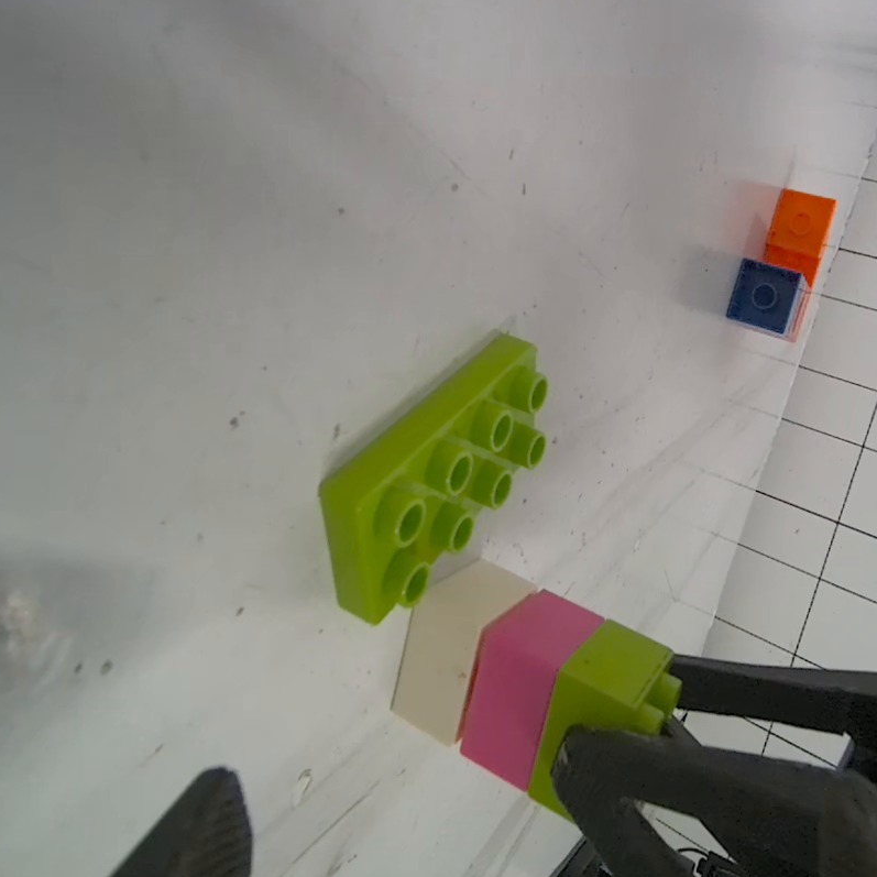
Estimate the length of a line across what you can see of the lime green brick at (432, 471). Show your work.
True size: about 2.9 cm
Edge pixels: (392, 423), (474, 521)
Size in pixels = sqrt((474 - 392)^2 + (521 - 423)^2) = 128 px
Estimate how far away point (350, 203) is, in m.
0.12
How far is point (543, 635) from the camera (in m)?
0.18
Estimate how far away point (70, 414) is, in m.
0.09
